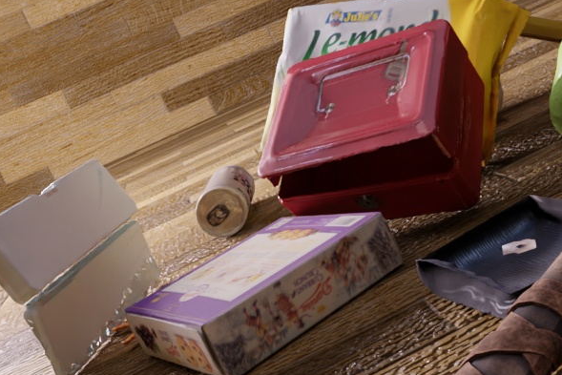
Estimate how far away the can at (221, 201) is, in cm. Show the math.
Edge pixels: (225, 166), (225, 237)
Real span ≈ 7.9 cm
Span in pixels = 237 - 166 = 71 px
Focal length ≈ 880 px
Distance from the camera = focal length × real span / span in pixels = 880 × 7.9 / 71 = 97.9 cm
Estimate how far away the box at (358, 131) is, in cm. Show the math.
Edge pixels: (258, 162), (483, 162)
Real span ≈ 17.5 cm
Span in pixels = 483 - 258 = 225 px
Distance from the camera = focal length × real span / span in pixels = 880 × 17.5 / 225 = 68.4 cm
